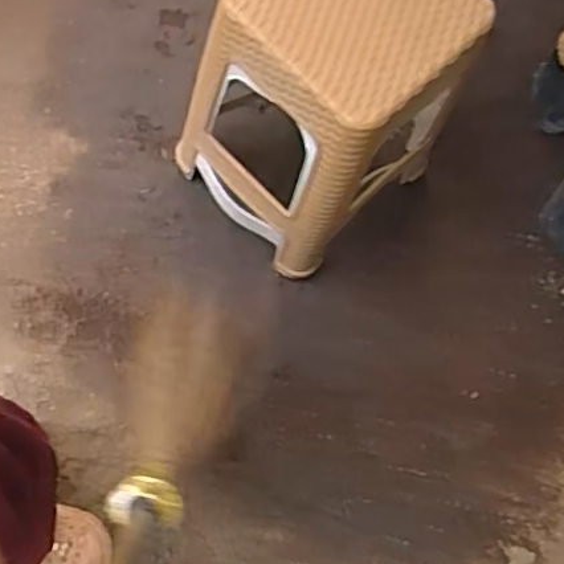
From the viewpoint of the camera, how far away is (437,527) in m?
1.28

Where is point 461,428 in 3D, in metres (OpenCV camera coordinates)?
(0.317, 0.262, 1.354)

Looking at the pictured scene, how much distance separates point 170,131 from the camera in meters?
1.46

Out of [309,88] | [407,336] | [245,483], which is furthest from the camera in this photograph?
[407,336]

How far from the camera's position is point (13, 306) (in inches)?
52.18

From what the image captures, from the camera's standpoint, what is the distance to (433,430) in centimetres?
135.0

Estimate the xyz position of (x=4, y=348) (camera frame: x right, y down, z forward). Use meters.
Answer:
(-0.499, 0.120, 1.293)

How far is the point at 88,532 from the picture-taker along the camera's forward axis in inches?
45.34

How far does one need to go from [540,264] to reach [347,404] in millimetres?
459

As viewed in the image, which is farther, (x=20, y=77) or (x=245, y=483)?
(x=20, y=77)

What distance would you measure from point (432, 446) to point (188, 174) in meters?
0.67

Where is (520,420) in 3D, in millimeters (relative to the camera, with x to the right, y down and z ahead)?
(422, 248, 1361)

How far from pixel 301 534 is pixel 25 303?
638mm

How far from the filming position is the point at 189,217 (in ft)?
4.56

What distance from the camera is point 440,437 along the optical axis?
1346mm

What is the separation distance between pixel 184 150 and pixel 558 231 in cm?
70.4

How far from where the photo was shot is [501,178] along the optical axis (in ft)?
5.01

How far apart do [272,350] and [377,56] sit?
1.752 ft

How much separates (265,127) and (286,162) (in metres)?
0.08

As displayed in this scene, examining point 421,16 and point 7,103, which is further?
point 7,103

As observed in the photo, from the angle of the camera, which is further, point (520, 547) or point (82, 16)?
point (82, 16)

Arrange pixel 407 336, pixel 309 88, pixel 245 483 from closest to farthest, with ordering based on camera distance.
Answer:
1. pixel 309 88
2. pixel 245 483
3. pixel 407 336

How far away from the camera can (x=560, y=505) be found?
1.31 meters
